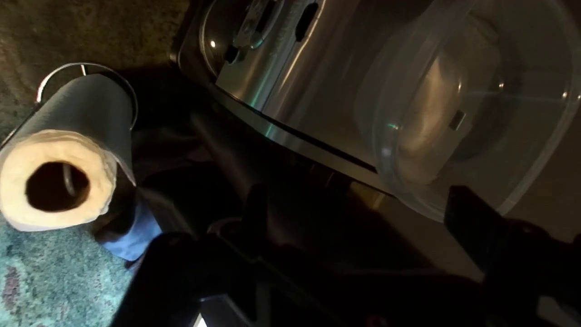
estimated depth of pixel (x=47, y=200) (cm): 26
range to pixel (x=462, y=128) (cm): 32
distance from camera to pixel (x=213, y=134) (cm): 49
